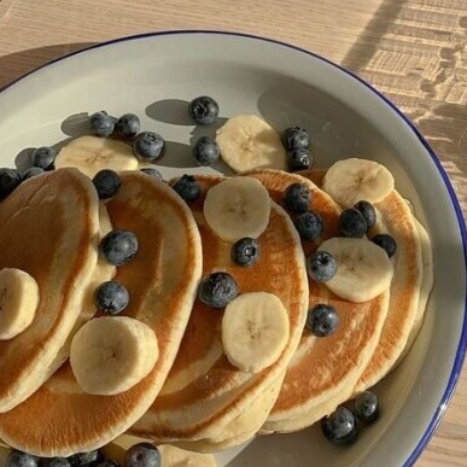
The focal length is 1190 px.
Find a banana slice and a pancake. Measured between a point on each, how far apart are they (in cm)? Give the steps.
Banana slice: at (112, 355), depth ≈ 47.0 cm
Pancake: at (149, 303), depth ≈ 48.5 cm
Gap across the image ≈ 2.4 cm
Depth gap = 48.5 − 47.0 = 1.5 cm
Distance = √(gap across the image² + depth gap²) = √(2.4² + 1.5²) = 2.8 cm
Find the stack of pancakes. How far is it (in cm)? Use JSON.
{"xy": [175, 317], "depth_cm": 47.9}
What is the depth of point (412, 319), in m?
0.507
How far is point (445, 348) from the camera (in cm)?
50.2
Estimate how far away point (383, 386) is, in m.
0.515
